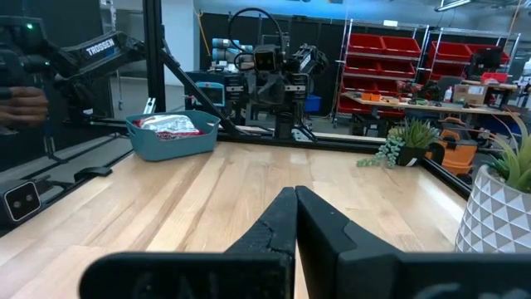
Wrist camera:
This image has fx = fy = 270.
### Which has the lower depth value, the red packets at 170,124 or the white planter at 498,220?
the white planter

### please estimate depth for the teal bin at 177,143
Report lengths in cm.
60.0 centimeters

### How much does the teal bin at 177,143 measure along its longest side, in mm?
194 millimeters

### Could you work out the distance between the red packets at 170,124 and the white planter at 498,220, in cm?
59.3 centimeters

